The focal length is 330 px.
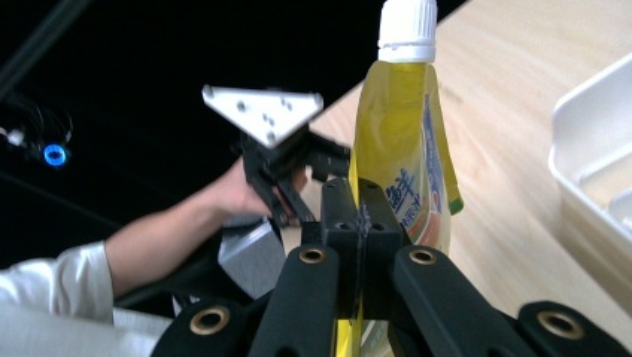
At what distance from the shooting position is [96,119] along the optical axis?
39.43 inches

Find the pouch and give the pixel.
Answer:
(403, 149)

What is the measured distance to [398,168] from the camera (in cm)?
13.5

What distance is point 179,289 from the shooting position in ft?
1.71

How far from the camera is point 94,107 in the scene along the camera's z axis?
980 millimetres

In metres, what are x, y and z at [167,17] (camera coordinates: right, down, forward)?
(-0.401, -0.438, 0.871)

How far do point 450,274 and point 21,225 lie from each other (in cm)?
147.3

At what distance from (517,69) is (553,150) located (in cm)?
17.0

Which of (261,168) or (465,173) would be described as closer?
(261,168)

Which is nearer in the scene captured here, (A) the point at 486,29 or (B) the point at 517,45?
(B) the point at 517,45

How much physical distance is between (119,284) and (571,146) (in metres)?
0.54

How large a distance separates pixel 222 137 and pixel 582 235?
1048mm

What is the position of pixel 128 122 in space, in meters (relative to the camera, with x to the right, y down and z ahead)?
(-0.599, -0.179, 1.032)

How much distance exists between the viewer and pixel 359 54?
1.04 metres

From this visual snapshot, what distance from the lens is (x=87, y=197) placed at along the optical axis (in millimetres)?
1143

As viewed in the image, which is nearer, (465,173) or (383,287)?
(383,287)

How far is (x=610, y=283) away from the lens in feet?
0.74

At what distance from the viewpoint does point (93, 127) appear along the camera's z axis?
1.01 metres
